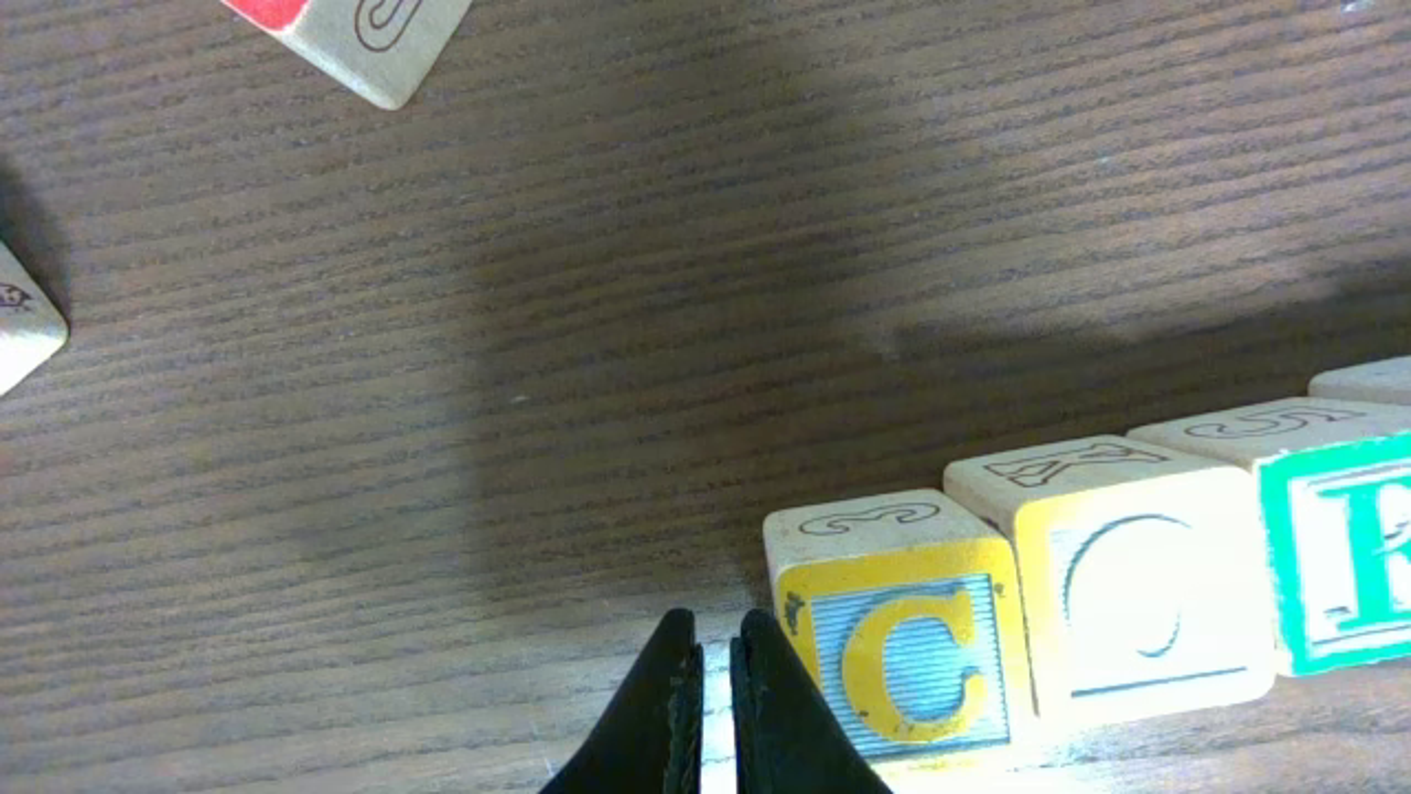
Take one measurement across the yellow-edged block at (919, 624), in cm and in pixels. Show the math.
True size: about 2.7 cm
Endpoints: (793, 643), (1020, 610)
Apparent size = sqrt((1020 - 793)^2 + (643 - 610)^2) = 229 px
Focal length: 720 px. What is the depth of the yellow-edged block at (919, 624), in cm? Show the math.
Distance = focal length * true size / apparent size = 720 * 2.7 / 229 = 8.5 cm
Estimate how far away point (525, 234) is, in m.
0.12
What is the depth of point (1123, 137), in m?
0.11
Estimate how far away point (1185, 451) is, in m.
0.10
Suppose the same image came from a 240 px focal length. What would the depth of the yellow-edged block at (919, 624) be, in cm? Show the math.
Distance = focal length * true size / apparent size = 240 * 2.7 / 229 = 2.8 cm
